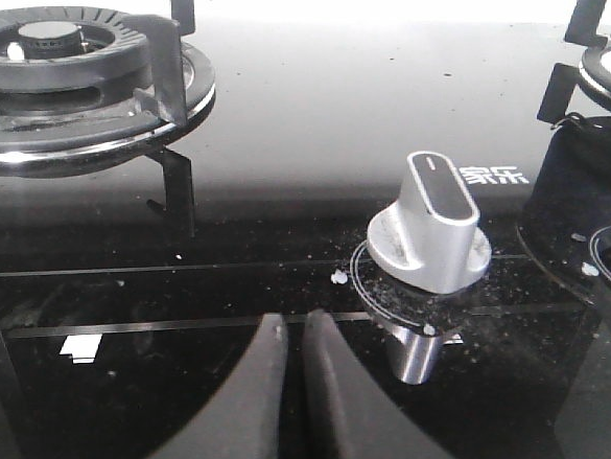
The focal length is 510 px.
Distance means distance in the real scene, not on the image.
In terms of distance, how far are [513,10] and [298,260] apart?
0.513 meters

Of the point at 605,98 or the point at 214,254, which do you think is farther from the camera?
the point at 605,98

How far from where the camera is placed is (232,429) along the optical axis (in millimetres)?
66

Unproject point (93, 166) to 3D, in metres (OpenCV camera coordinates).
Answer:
(-0.102, -0.030, 0.246)

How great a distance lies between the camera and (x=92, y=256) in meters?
0.196

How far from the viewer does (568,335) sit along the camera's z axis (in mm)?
176

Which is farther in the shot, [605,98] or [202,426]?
[605,98]

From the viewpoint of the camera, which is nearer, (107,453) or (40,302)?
(107,453)

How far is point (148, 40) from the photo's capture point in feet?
0.775

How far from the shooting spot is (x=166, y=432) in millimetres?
142

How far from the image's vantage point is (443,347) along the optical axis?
0.169 meters

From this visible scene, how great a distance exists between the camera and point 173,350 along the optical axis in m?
0.163

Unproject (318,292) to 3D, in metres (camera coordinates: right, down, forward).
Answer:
(0.004, 0.022, 0.186)

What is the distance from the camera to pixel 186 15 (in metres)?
0.360

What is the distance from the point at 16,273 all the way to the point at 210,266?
69mm

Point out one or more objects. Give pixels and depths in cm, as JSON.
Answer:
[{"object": "empty burner", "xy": [68, 69], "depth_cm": 25.9}, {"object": "silver knob", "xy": [427, 227], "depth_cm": 16.9}]

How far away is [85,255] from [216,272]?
0.051 meters
